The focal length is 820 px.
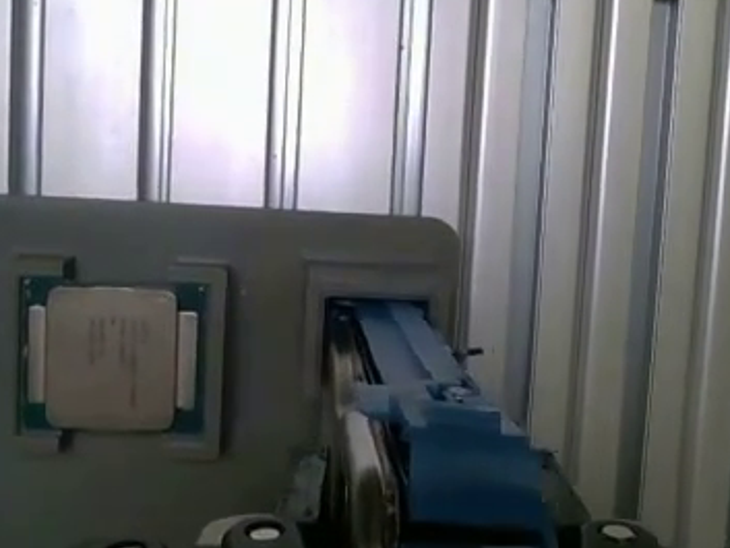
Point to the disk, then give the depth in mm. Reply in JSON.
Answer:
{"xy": [455, 453], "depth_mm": 118}

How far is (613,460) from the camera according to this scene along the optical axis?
0.272 metres

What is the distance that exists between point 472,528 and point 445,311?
0.466 ft

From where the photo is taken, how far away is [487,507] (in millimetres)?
115

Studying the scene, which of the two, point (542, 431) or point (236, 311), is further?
point (542, 431)

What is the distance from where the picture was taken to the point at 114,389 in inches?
9.30

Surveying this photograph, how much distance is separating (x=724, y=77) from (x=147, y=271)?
0.630 feet

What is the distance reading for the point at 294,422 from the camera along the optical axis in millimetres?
254

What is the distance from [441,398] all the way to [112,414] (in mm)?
129

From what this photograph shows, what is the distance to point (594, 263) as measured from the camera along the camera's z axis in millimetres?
264

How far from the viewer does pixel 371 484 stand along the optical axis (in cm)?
12.8

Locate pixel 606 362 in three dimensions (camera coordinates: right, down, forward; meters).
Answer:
(0.079, 0.029, 0.268)

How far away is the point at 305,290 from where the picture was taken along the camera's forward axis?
0.249 meters

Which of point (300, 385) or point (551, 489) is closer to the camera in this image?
point (551, 489)

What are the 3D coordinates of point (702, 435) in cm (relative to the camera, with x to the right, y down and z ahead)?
(11.2, 5.4, 27.5)

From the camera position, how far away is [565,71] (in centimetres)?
25.5

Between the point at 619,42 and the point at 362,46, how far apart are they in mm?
81

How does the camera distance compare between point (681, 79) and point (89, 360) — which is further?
point (681, 79)
